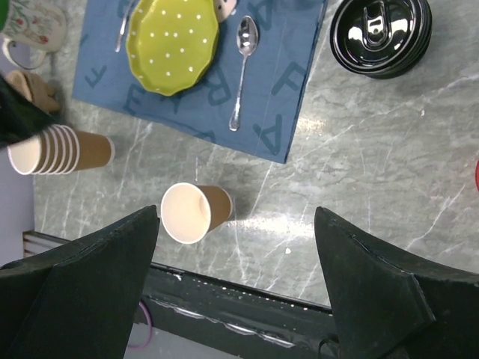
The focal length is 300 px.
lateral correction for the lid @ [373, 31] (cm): right 14
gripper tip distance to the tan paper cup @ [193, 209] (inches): 14
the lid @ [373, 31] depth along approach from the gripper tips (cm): 24
